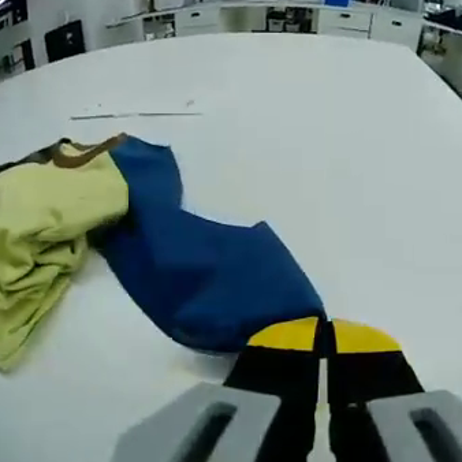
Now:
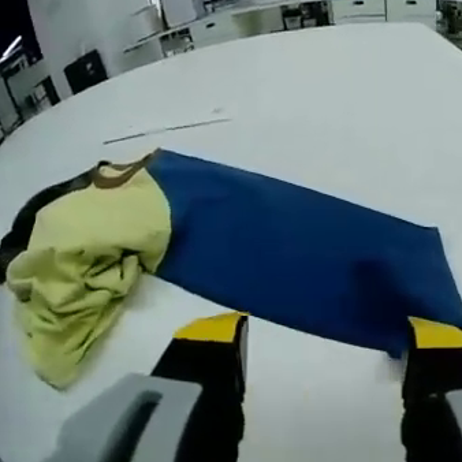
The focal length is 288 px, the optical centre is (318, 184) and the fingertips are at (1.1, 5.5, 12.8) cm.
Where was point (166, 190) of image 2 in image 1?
[125, 177]
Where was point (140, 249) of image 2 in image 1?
[91, 234]
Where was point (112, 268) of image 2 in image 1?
[62, 246]
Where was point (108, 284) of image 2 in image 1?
[57, 259]
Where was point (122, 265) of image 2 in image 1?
[72, 246]
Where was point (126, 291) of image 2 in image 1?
[74, 268]
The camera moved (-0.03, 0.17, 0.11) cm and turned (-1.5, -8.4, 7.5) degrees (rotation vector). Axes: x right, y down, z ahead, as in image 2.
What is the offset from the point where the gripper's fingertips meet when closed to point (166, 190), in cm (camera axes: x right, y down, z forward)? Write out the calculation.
Match in image 1: (125, 177)
Lens distortion: too large to triangulate
Depth by eye ≈ 29.3 cm
Right of the camera ≈ -17.2 cm
Down from the camera ≈ 0.7 cm
From the fingertips = (right, down, depth) - fingertips = (-17.2, 0.7, 29.3) - (1.1, 5.5, 12.8) = (-18.3, -4.8, 16.5) cm
Between the fingers? no
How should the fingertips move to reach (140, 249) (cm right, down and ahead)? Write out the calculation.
Match in image 1: (91, 234)
Lens distortion: too large to triangulate
Depth by eye ≈ 20.7 cm
Right of the camera ≈ -15.2 cm
Down from the camera ≈ 5.5 cm
From the fingertips = (right, down, depth) - fingertips = (-15.2, 5.5, 20.7) - (1.1, 5.5, 12.8) = (-16.3, 0.0, 7.9) cm
Between the fingers? no
